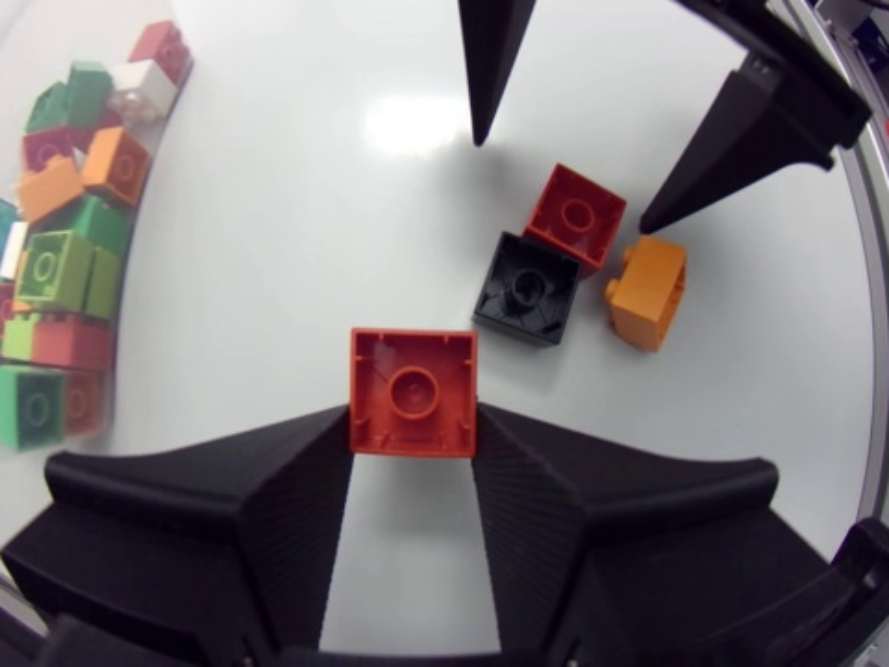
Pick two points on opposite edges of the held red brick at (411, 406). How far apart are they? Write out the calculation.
True size: about 3.1 cm
Edge pixels: (410, 457), (413, 331)
Size in pixels = sqrt((413 - 410)^2 + (457 - 331)^2) = 126 px
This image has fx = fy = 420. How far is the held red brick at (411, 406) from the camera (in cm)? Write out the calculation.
Distance from the camera = focal length * true size / size in pixels = 420 * 3.1 / 126 = 10.3 cm
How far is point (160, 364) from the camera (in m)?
0.165
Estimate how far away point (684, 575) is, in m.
0.034
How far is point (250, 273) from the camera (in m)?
0.170
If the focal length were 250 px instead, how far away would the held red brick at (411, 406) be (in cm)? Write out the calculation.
Distance from the camera = focal length * true size / size in pixels = 250 * 3.1 / 126 = 6.2 cm
